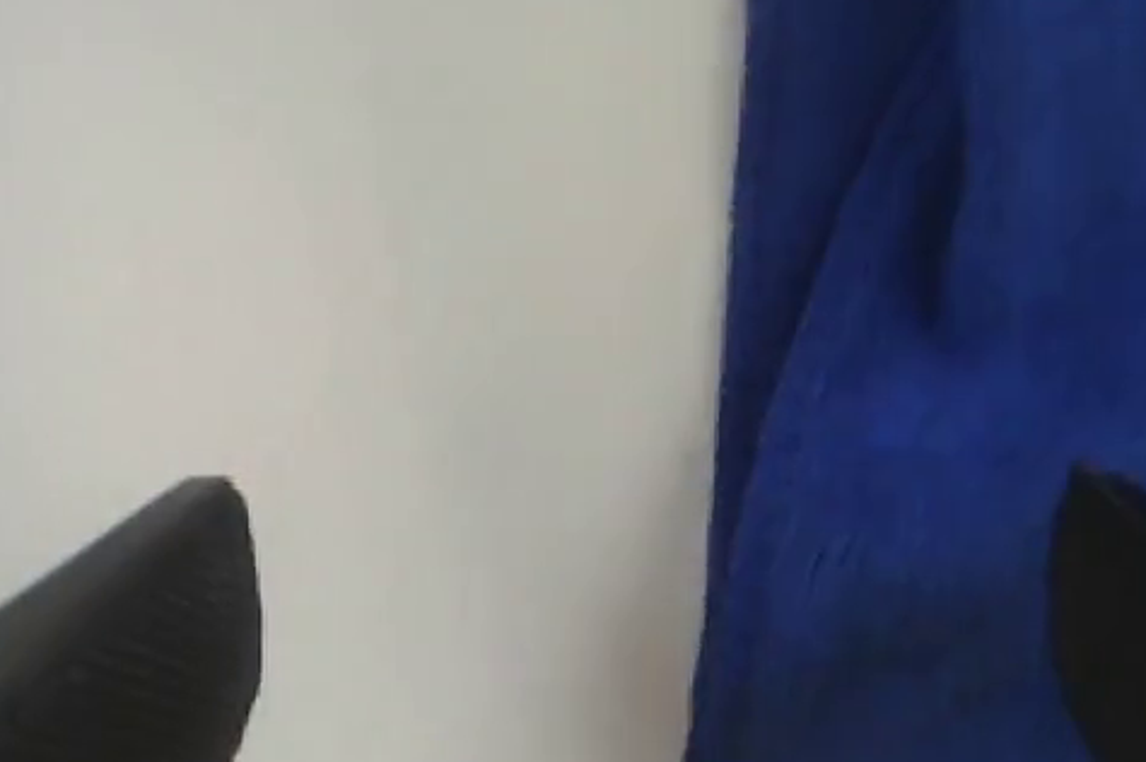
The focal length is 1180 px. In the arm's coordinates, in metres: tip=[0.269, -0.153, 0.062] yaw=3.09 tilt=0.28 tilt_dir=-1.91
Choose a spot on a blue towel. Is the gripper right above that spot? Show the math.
Blue towel: at (1072, 194)
Going straight down, the gripper lands at: (615, 417)
Error right in the image ≈ 0.057 m
Error up in the image ≈ 0.035 m
Image right, in the arm's axes = (cos(yaw), sin(yaw)) = (cos(3.09), sin(3.09)) = (-0.999, 0.052)
Image up, in the arm's axes = (-sin(yaw), cos(yaw)) = (-0.052, -0.999)
Move = error right × image right + error up × image up = 0.057 × (-0.999, 0.052) + 0.035 × (-0.052, -0.999) = (-0.059, -0.032) m
Target = tip + move = (0.269, -0.153) + (-0.059, -0.032) = (0.210, -0.185) m
Length of the move = √((-0.059)² + (-0.032)²) = 0.067 m
Lined up (within 0.02 m)? 0.067 ≥ 0.02, so no
